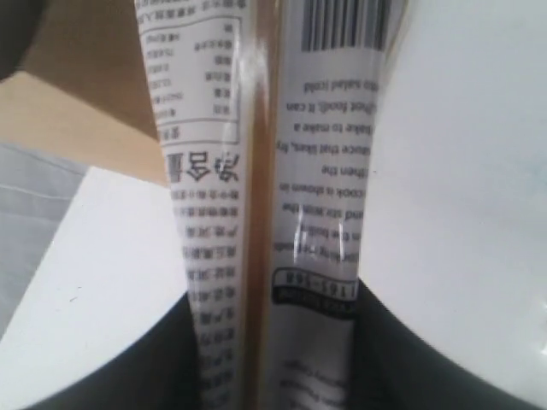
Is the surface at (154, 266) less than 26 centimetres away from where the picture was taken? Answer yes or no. No
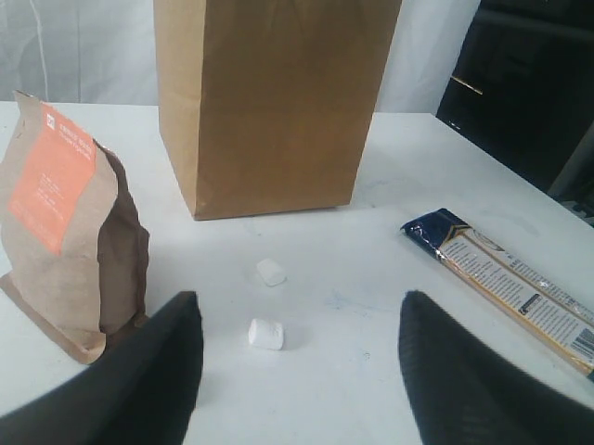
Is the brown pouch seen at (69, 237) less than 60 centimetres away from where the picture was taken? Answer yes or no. Yes
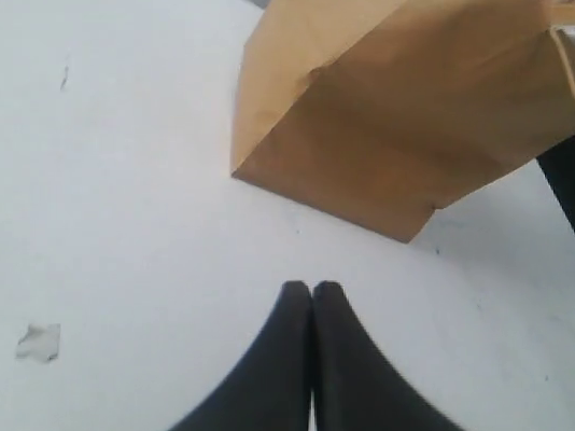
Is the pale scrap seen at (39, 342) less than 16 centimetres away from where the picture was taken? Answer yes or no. No
